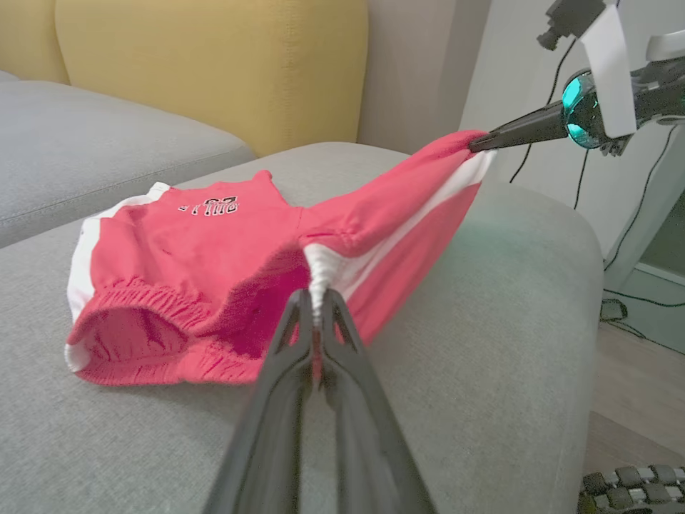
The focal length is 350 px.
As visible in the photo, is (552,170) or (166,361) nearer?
(166,361)

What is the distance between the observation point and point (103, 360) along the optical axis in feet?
0.61

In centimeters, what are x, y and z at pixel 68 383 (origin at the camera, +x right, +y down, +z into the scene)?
(-15.6, 7.2, 18.1)

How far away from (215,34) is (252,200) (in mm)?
601

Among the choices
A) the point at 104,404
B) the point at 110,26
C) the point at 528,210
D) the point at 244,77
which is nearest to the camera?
the point at 104,404

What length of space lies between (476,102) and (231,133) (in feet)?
2.38

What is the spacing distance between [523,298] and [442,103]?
0.73 m

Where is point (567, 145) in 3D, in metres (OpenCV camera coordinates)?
(0.590, -0.291, 0.961)

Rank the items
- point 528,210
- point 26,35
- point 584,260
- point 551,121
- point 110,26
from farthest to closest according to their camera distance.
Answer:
point 26,35, point 110,26, point 528,210, point 584,260, point 551,121

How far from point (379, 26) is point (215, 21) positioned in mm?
379

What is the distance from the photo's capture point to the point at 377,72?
35.58 inches

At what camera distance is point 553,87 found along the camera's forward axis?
3.072 feet

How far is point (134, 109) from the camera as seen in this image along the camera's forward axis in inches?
32.47

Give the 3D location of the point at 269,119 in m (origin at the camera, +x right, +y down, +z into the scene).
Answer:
(-0.160, -0.301, 0.769)

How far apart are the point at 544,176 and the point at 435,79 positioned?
43.1 centimetres

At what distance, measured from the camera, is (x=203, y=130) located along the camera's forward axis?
0.74m

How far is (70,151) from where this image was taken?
54.7 centimetres

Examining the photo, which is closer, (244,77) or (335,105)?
(244,77)

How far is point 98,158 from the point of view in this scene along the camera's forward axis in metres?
0.55

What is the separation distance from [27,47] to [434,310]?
73.68 inches

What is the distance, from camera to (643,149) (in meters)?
0.89

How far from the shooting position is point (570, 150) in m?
0.97

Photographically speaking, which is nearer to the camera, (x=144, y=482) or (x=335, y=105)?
(x=144, y=482)
